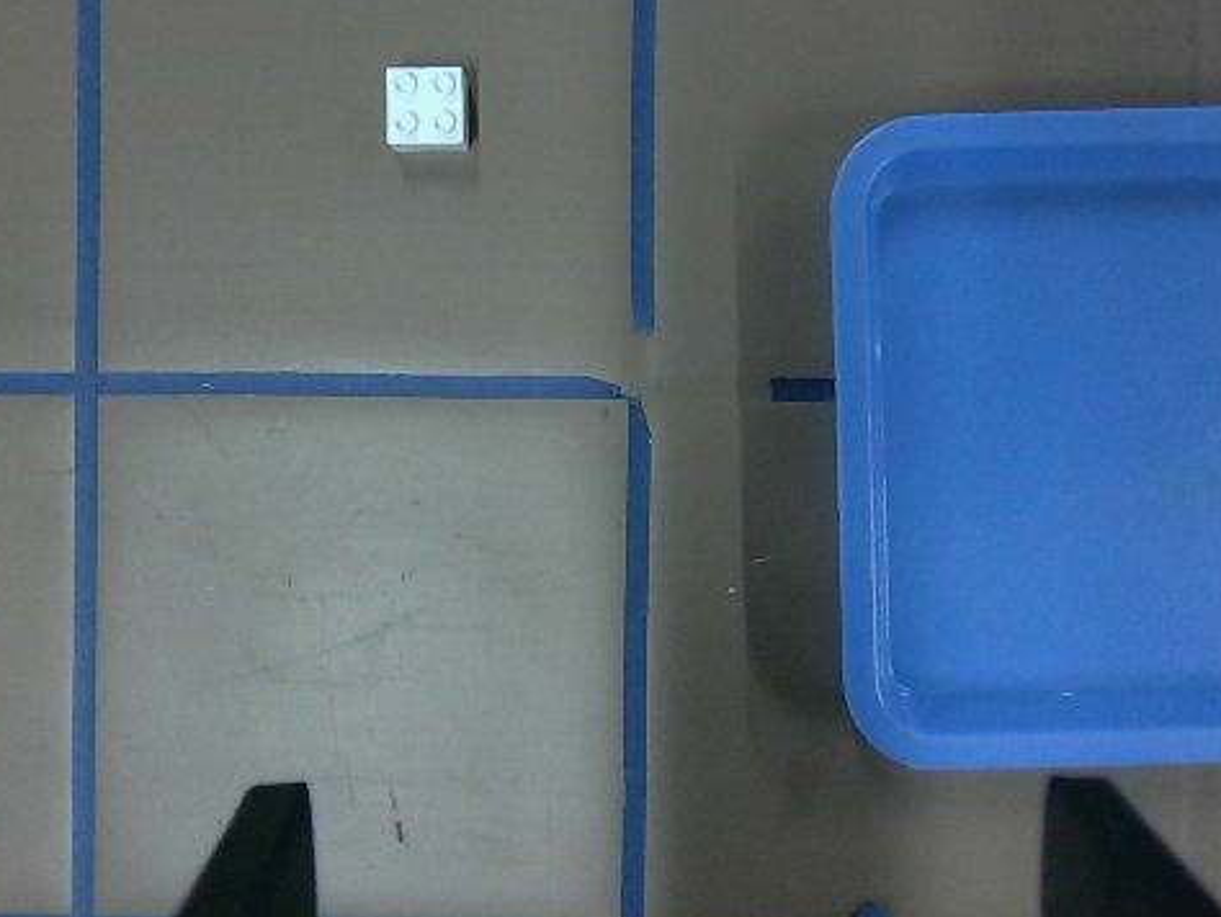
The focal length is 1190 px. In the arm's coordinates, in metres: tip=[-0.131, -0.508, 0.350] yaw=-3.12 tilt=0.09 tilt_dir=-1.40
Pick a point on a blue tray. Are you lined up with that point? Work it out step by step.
Blue tray: at (1126, 323)
Going straight down, the gripper lands at: (633, 487)
Offset right in the picture ≈ 0.212 m
Offset up in the picture ≈ 0.069 m
Picture right, in the arm's axes = (cos(yaw), sin(yaw)) = (cos(-3.12), sin(-3.12)) = (-1.000, -0.022)
Picture up, in the arm's axes = (-sin(yaw), cos(yaw)) = (0.022, -1.000)
Move = offset right × picture right + offset up × picture up = 0.212 × (-1.000, -0.022) + 0.069 × (0.022, -1.000) = (-0.210, -0.074) m
Target = tip + move = (-0.131, -0.508) + (-0.210, -0.074) = (-0.341, -0.582) m
Distance to move = √((-0.210)² + (-0.074)²) = 0.223 m
Lined up (within 0.02 m)? 0.223 ≥ 0.02, so no
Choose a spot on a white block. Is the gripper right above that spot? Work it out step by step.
White block: at (426, 96)
Going straight down, the gripper lands at: (633, 487)
Offset right in the picture ≈ -0.085 m
Offset up in the picture ≈ 0.168 m
Picture right, in the arm's axes = (cos(yaw), sin(yaw)) = (cos(-3.12), sin(-3.12)) = (-1.000, -0.022)
Picture up, in the arm's axes = (-sin(yaw), cos(yaw)) = (0.022, -1.000)
Move = offset right × picture right + offset up × picture up = -0.085 × (-1.000, -0.022) + 0.168 × (0.022, -1.000) = (0.089, -0.166) m
Target = tip + move = (-0.131, -0.508) + (0.089, -0.166) = (-0.042, -0.674) m
Distance to move = √(0.089² + (-0.166)²) = 0.188 m
Lined up (within 0.02 m)? 0.188 ≥ 0.02, so no
